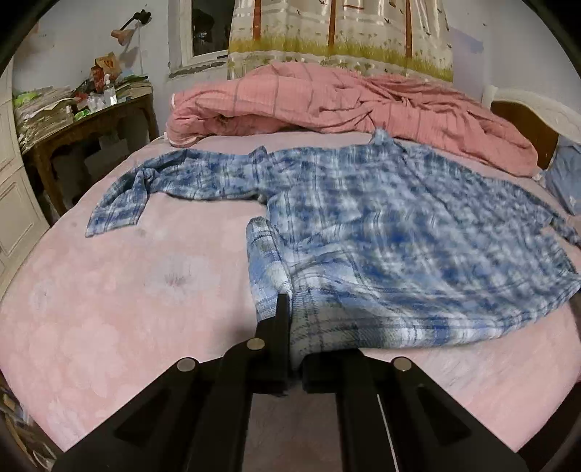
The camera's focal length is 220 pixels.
- does the camera sit more than 50 centimeters from the point at [384, 183]
= No
- camera to the point at [230, 323] distance pls
Measure in cm. Roughly is fine. Number only.
= 17
- From this vantage point, how far off is the point at [347, 193] (cm)? Roughly is fine. Number only.
= 31
- Please report the distance between the lens and the point at [408, 116]. Measure in cm. Roughly is fine. Number only.
= 60
- Which object has the greater depth, the point at [404, 363] or the point at [199, 288]?
= point at [199, 288]
- Depth of the point at [201, 72] from the viewer (cm)? Roughly is fine. Number only.
= 101
- dist the point at [201, 72] to the point at [199, 288] (cm)? Roughly is fine. Number only.
= 144
